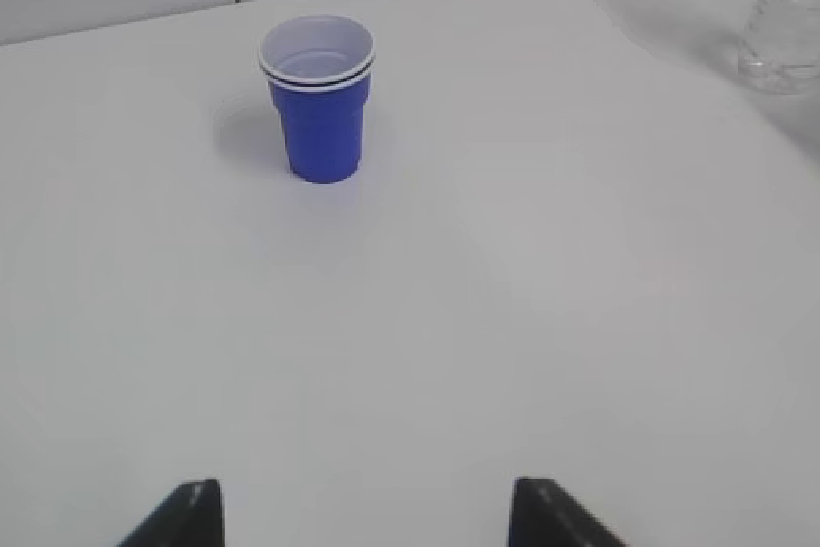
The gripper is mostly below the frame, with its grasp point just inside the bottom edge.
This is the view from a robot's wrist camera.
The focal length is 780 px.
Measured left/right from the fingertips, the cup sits 0.028 m left.
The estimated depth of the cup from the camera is 0.511 m.
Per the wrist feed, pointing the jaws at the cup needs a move up.
